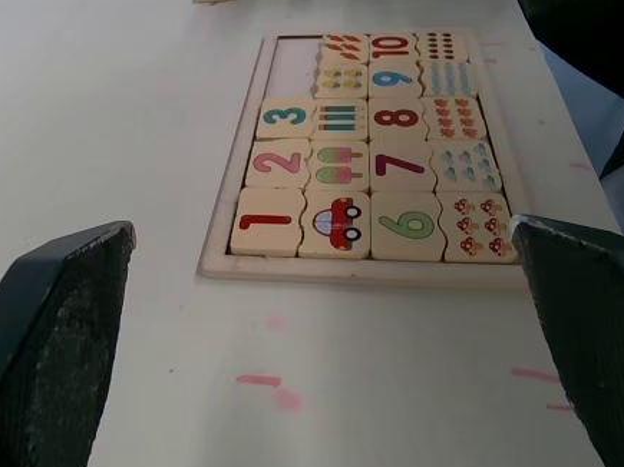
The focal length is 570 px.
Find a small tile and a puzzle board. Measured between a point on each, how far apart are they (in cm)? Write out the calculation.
Small tile: pixel (336, 215), depth: about 23.7 cm
Puzzle board: pixel (372, 172), depth: about 25.5 cm
Difference across the image: about 2.6 cm
Depth difference = 25.5 - 23.7 = 1.8 cm
Straight-line distance = sqrt(difference across the image^2 + depth difference^2) = sqrt(2.6^2 + 1.8^2) = 3.2 cm
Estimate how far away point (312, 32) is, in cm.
36.4
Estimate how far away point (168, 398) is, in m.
0.186
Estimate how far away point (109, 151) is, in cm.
29.0
